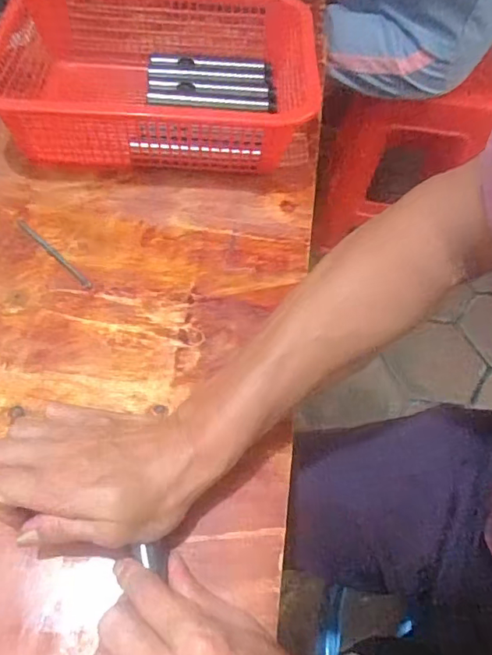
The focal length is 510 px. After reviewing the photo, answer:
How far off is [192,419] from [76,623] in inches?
5.78

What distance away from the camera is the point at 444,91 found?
1.022 metres

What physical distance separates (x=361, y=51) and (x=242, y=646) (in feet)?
3.148

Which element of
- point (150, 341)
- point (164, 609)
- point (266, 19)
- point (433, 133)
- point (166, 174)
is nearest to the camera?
point (164, 609)

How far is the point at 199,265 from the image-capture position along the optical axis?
1.593 ft

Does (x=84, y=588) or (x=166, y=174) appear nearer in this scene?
(x=84, y=588)

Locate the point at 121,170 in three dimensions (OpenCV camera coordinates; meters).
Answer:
(-0.133, -0.167, 0.534)

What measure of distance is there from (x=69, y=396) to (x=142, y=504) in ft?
0.435

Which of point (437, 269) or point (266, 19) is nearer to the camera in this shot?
point (437, 269)

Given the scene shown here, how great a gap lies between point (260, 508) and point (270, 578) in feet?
0.150

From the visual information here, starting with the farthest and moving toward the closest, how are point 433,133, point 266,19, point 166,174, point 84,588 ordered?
point 433,133
point 266,19
point 166,174
point 84,588

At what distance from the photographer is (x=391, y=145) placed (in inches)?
44.18

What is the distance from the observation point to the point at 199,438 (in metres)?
0.328

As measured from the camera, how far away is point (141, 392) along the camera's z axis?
0.409 metres

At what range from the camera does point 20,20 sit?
0.575 metres

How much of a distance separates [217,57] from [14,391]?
475 millimetres

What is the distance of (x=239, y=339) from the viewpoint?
443mm

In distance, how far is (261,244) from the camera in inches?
19.98

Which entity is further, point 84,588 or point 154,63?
point 154,63

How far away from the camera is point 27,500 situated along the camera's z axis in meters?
0.304

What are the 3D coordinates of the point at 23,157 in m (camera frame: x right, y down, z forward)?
(-0.237, -0.181, 0.532)

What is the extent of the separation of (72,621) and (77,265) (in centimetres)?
29.3

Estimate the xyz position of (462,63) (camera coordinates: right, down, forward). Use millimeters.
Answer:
(406, -498, 978)
